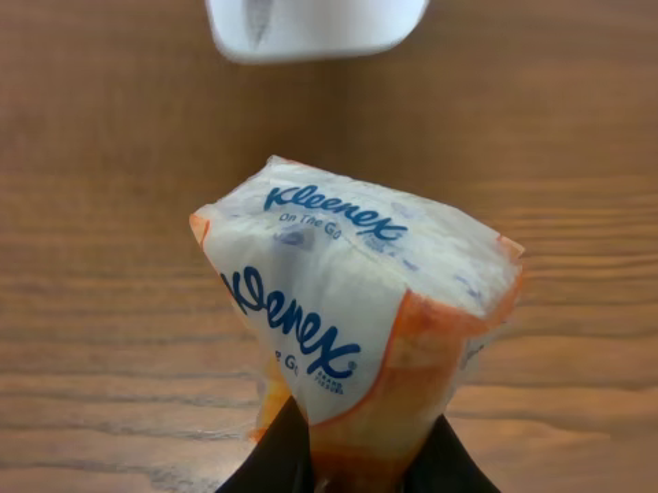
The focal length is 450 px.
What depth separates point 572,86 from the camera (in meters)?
0.222

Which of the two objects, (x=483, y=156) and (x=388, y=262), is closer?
(x=388, y=262)

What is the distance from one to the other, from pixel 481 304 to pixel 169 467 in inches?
6.61

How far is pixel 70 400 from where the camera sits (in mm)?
178

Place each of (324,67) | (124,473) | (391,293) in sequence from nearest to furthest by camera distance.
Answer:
(391,293), (124,473), (324,67)

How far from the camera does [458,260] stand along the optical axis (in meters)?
0.066

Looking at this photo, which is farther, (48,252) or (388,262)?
(48,252)

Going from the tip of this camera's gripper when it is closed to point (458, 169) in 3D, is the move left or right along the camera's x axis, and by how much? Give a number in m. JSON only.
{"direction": "right", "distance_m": 0.058}

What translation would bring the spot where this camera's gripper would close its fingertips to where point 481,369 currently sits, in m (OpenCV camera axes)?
(0.067, 0.023, 0.107)

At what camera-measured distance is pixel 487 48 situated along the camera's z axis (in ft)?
0.712

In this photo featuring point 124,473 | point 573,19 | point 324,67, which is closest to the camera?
point 124,473

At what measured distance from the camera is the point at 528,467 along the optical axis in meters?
0.201

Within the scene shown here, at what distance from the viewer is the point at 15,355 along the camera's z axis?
0.177m

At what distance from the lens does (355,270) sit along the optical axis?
61mm

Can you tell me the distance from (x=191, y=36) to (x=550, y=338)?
0.216m

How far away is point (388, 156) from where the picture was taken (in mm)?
205

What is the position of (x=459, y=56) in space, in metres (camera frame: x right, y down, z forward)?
(0.064, -0.093, 0.215)

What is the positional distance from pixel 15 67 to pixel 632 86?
292mm

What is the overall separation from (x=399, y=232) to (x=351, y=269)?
0.039ft

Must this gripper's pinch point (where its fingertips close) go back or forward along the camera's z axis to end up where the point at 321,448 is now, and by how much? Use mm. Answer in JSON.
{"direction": "back", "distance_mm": 30}

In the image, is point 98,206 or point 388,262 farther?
point 98,206

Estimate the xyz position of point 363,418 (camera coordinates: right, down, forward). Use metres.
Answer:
(0.005, 0.024, 0.062)

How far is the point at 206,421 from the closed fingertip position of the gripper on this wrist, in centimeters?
11.1

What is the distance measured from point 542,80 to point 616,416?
172 millimetres

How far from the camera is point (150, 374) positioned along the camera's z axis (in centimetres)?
18.3

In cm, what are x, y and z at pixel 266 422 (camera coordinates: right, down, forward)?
(-2.6, 7.4, 18.8)
